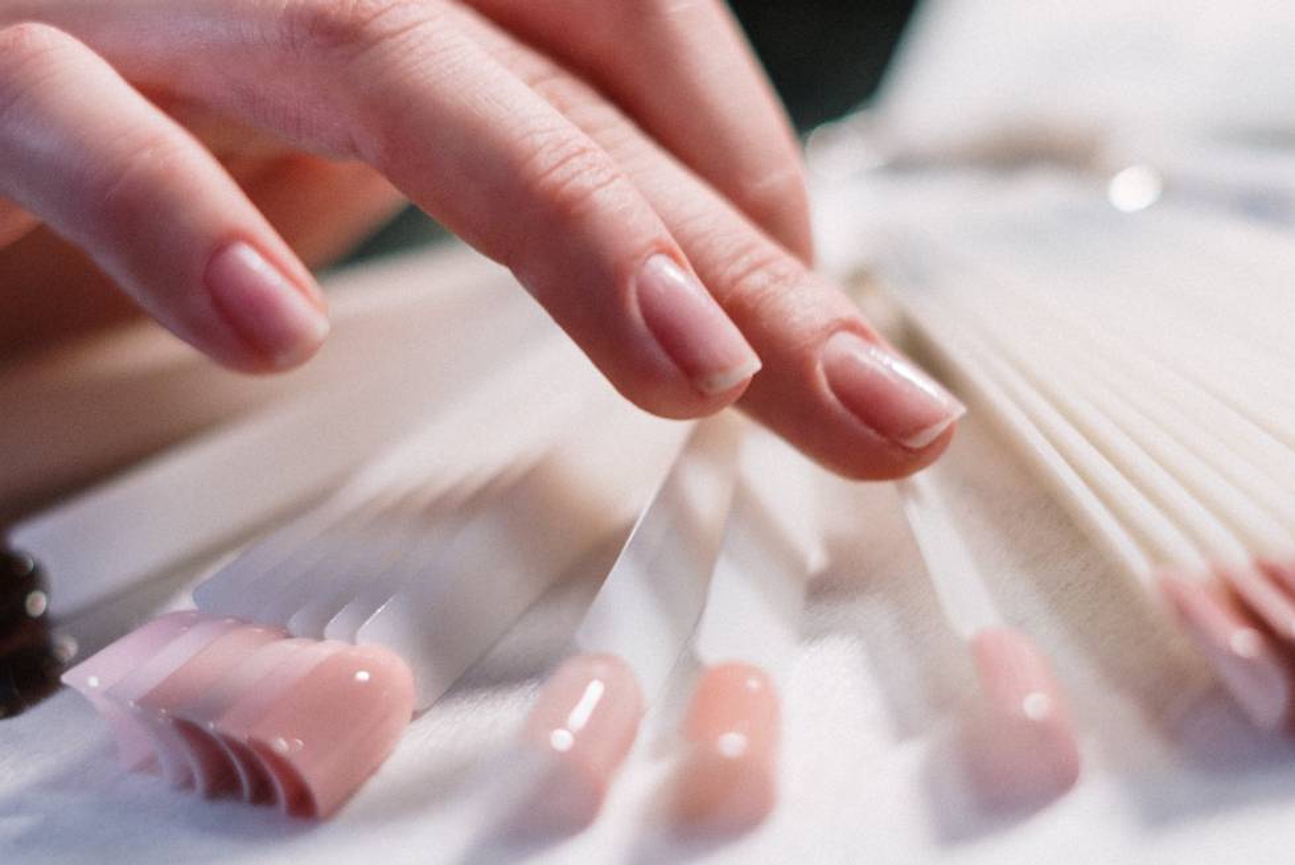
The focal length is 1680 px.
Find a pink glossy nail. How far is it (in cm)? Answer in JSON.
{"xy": [582, 737], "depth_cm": 18.0}
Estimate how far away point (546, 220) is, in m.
0.223
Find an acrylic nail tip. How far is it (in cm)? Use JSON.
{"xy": [334, 728], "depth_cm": 18.4}
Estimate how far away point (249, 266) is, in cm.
21.7
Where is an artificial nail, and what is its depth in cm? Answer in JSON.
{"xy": [1019, 724], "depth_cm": 17.5}
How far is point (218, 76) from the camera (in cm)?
26.3
